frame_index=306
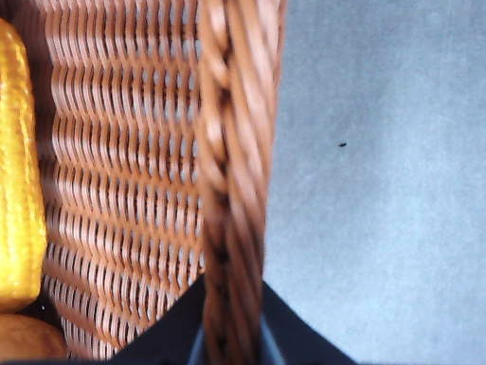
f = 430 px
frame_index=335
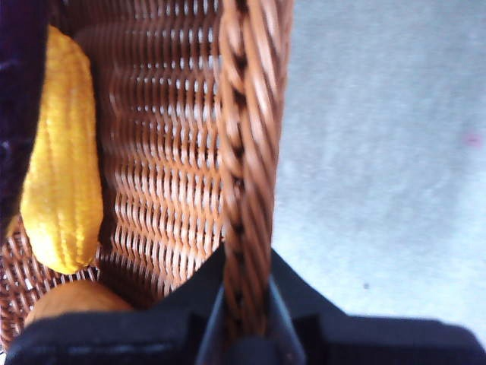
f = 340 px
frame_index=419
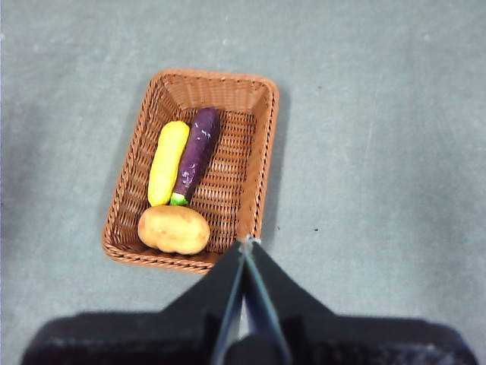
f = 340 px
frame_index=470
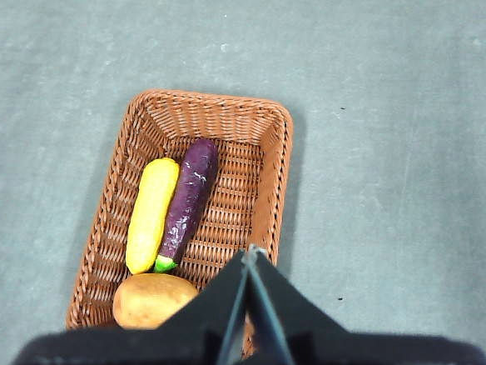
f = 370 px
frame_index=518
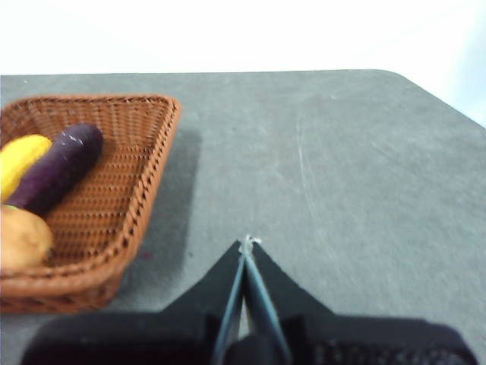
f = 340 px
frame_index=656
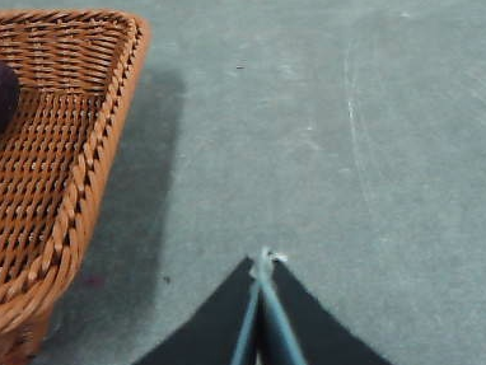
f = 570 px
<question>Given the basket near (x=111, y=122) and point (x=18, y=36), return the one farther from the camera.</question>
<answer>Point (x=18, y=36).</answer>
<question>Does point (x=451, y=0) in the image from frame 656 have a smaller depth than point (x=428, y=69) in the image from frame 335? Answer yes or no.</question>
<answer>No.</answer>
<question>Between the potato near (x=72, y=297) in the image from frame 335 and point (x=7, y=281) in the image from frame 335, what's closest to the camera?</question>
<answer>The potato near (x=72, y=297) in the image from frame 335.</answer>
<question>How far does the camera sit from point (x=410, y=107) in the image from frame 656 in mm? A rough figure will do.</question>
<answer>439mm.</answer>
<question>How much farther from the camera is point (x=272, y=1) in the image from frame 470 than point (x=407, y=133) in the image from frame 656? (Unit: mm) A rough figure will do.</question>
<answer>166mm.</answer>
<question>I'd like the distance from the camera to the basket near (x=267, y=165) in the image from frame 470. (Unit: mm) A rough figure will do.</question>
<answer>442mm.</answer>
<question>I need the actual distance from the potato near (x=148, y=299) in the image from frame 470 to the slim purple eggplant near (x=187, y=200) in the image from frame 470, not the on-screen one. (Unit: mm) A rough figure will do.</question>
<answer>110mm.</answer>
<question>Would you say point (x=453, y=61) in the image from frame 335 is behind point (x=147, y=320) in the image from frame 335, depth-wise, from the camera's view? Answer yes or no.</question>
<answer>Yes.</answer>
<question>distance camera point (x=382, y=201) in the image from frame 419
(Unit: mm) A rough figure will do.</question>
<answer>501mm.</answer>
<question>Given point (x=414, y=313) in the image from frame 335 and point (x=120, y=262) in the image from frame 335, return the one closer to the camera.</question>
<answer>Point (x=120, y=262) in the image from frame 335.</answer>
